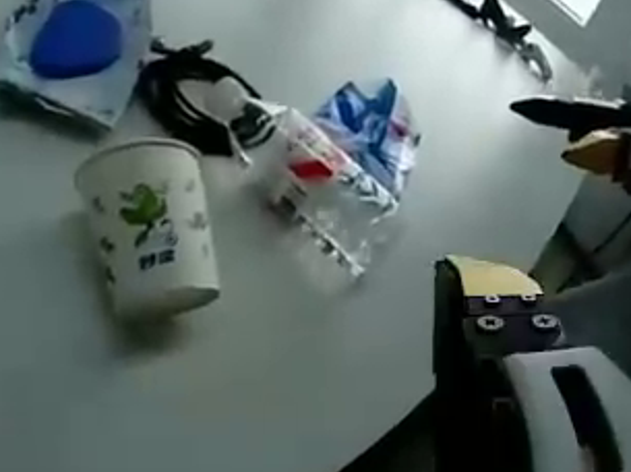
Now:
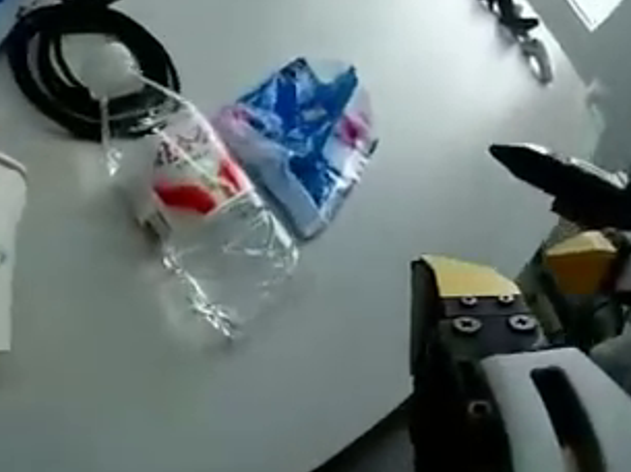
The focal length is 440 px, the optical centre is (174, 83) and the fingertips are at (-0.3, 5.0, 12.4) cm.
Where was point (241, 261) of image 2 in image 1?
[358, 213]
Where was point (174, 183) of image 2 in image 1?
[303, 160]
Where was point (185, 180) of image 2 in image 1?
[310, 156]
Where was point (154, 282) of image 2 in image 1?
[292, 248]
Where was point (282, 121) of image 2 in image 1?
[348, 128]
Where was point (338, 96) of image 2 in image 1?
[384, 104]
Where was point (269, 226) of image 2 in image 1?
[373, 185]
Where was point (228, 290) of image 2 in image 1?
[353, 237]
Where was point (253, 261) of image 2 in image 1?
[367, 211]
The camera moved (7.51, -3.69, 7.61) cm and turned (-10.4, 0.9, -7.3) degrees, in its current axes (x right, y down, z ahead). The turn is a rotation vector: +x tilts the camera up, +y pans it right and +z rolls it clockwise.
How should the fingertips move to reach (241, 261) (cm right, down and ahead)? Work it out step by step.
Match in image 1: (358, 213)
Lens distortion: large, but it mostly cancels out here
Without the rotation = (358, 213) rotated by (10.4, -0.9, 7.3) degrees = (331, 150)
Shift in y = 150 − 261 = -111 px
Pixels from centre = 150 − 83 = 67 px
Depth = (focal length × move down − pixels from centre × move ahead) / shift = (440 × (-3.69) − 67 × 7.61) / (-111) = (-1623.6 − 509.87) / (-111) = -2133.47 / (-111) = 19.2 cm
Right of the camera ≈ 3.1 cm
Down from the camera ≈ 8.3 cm
From the fingertips = (right, down, depth) − fingertips = (3.1, 8.3, 19.2) − (-0.3, 5.0, 12.4) = (3.4, 3.3, 6.8) cm
Is that point where the fingertips would close? no
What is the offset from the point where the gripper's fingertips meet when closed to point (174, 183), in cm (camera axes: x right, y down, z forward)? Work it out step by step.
Match in image 1: (303, 160)
Lens distortion: small
Without the rotation = (303, 160) rotated by (10.4, -0.9, 7.3) degrees = (288, 94)
Shift in x = 288 − 174 = 114 px
Pixels from centre = 288 − 174 = 114 px
Depth = (focal length × move right − pixels from centre × move ahead) / shift = (440 × 7.51 − 114 × 7.61) / 114 = (3304.4 − 867.54) / 114 = 2436.86 / 114 = 21.4 cm
Right of the camera = (x − centre x) × depth / focal length = (174 − 174) × 21.4 / 440 = 0.0 cm
Down from the camera = (y − centre y) × depth / focal length = (183 − 83) × 21.4 / 440 = 4.9 cm
From the fingertips = (right, down, depth) − fingertips = (0.0, 4.9, 21.4) − (-0.3, 5.0, 12.4) = (0.3, -0.1, 9.0) cm
Is that point where the fingertips would close? no
